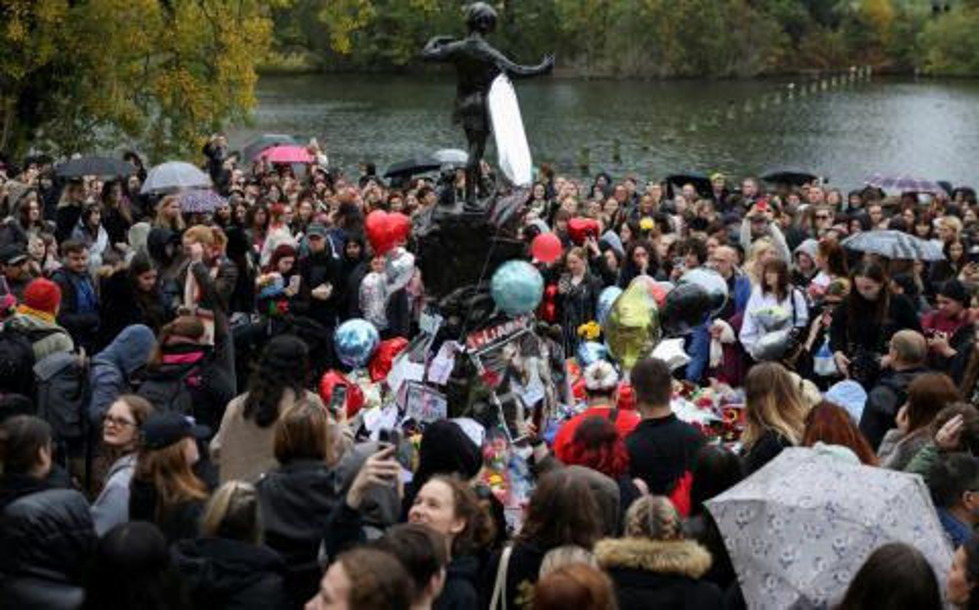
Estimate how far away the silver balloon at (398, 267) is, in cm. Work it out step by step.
Edge pixels: (399, 246), (400, 289)
Real size ≈ 36.5 cm
Size in pixels = √((400 - 399)² + (289 - 246)²) = 43 px
Focal length ≈ 1290 px
Depth = focal length × real size / size in pixels = 1290 × 36.5 / 43 = 1095.0 cm
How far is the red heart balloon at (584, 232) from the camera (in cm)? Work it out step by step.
Edge pixels: (567, 230), (600, 230)
Real size ≈ 32.4 cm
Size in pixels = 600 - 567 = 33 px
Depth = focal length × real size / size in pixels = 1290 × 32.4 / 33 = 1266.5 cm
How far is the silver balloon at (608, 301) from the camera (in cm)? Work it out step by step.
Edge pixels: (617, 286), (597, 320)
Real size ≈ 33.8 cm
Size in pixels = √((617 - 597)² + (320 - 286)²) = 39 px
Depth = focal length × real size / size in pixels = 1290 × 33.8 / 39 = 1118.0 cm
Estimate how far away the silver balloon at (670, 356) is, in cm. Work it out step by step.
Edge pixels: (650, 356), (689, 356)
Real size ≈ 29.4 cm
Size in pixels = 689 - 650 = 39 px
Depth = focal length × real size / size in pixels = 1290 × 29.4 / 39 = 972.5 cm
